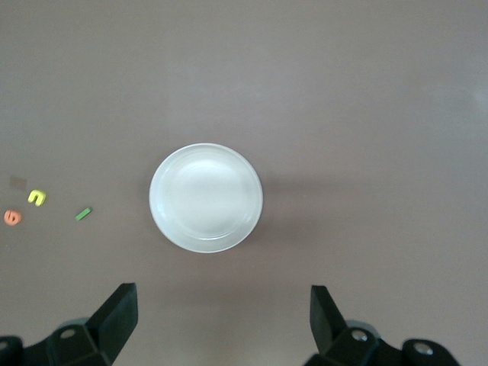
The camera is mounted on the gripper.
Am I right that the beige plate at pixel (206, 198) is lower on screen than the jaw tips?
no
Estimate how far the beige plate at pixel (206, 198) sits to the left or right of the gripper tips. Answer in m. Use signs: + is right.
-0.058
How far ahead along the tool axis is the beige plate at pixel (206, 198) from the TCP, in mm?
377
